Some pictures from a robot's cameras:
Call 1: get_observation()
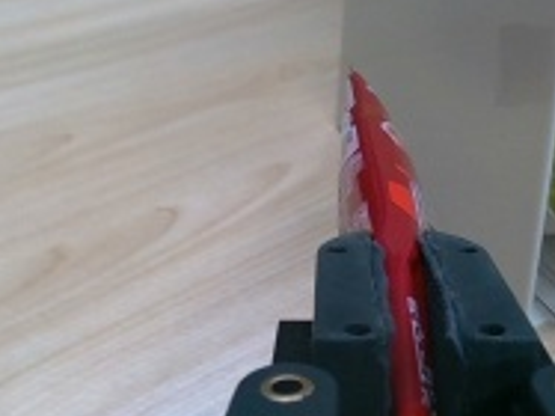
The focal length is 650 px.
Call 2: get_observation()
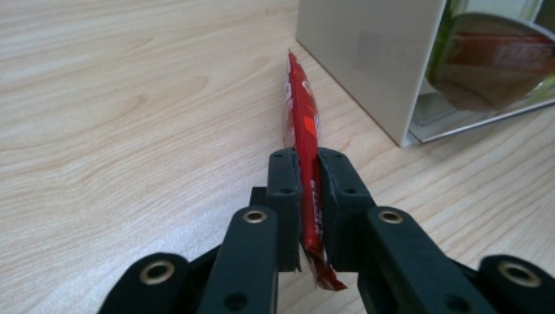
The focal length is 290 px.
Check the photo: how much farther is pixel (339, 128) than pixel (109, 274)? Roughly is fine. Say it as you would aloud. Six centimetres.
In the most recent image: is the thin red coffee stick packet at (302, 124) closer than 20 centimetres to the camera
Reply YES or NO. YES.
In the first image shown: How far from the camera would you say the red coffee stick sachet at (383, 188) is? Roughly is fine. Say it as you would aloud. Twelve centimetres.
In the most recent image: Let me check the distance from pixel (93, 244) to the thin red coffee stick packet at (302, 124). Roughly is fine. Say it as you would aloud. Eleven centimetres.
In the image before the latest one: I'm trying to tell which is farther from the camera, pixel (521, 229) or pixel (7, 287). Pixel (7, 287).
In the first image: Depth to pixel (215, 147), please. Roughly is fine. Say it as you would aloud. Twenty-seven centimetres.
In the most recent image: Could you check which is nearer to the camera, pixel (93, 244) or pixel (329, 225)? Pixel (329, 225).
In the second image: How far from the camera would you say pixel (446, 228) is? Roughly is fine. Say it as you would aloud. Fourteen centimetres.
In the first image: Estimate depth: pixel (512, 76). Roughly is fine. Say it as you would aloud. Eighteen centimetres.
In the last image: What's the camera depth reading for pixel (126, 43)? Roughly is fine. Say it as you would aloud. Twenty-one centimetres.
